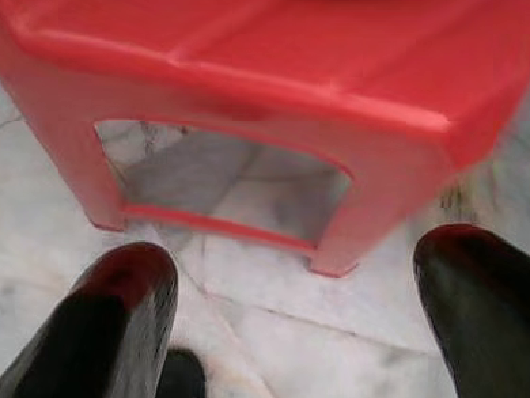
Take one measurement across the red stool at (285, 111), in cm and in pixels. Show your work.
Real size ≈ 24.3 cm
Edge pixels: (22, 111), (513, 111)
Size in the image = 513 - 22 = 491 px
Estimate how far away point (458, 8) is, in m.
0.225
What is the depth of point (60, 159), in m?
0.384
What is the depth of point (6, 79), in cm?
25.6
